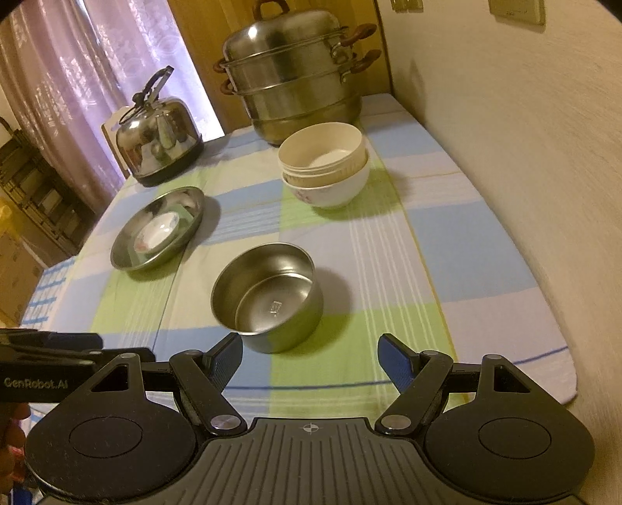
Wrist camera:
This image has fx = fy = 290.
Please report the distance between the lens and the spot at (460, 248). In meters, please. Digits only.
0.302

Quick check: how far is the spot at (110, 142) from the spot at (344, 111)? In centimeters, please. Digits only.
172.1

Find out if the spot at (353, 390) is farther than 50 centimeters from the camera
no

